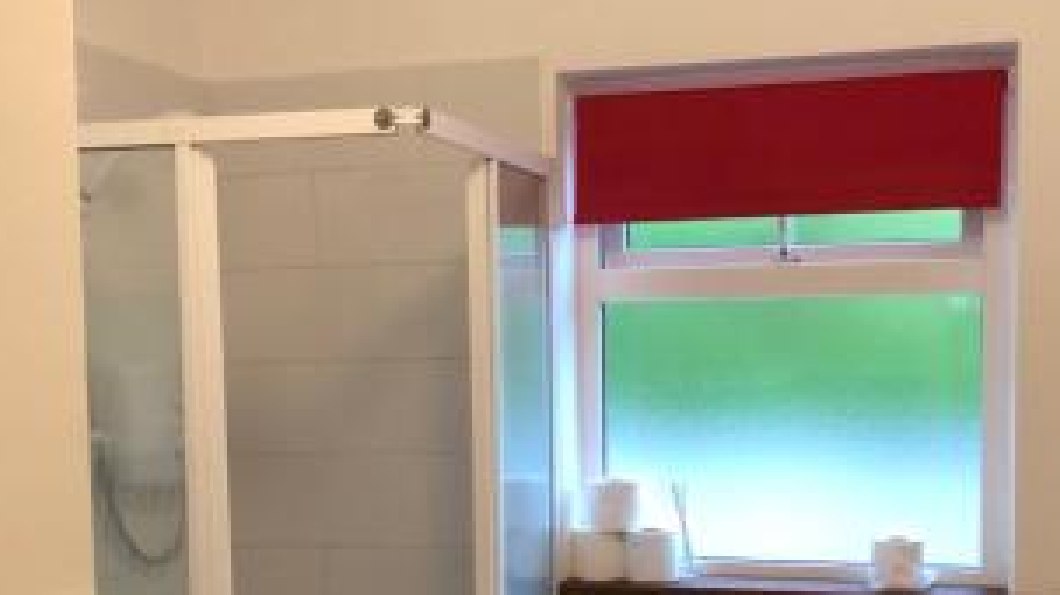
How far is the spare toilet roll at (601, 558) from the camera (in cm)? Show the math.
Edges: (597, 529), (597, 582)
Actual span: about 10.6 cm
Apparent span = 582 - 529 = 53 px
Focal length: about 1450 px
Depth = focal length * actual span / apparent span = 1450 * 10.6 / 53 = 290.0 cm
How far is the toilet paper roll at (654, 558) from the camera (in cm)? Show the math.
Edges: (650, 528), (650, 583)
Actual span: about 10.9 cm
Apparent span = 583 - 528 = 55 px
Depth = focal length * actual span / apparent span = 1450 * 10.9 / 55 = 287.4 cm
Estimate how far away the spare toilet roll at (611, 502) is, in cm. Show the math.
Edges: (613, 478), (613, 533)
Actual span: about 11.0 cm
Apparent span = 533 - 478 = 55 px
Depth = focal length * actual span / apparent span = 1450 * 11.0 / 55 = 290.0 cm
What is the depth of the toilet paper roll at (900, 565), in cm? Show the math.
Edges: (897, 535), (897, 590)
Actual span: about 10.5 cm
Apparent span = 590 - 535 = 55 px
Depth = focal length * actual span / apparent span = 1450 * 10.5 / 55 = 276.8 cm
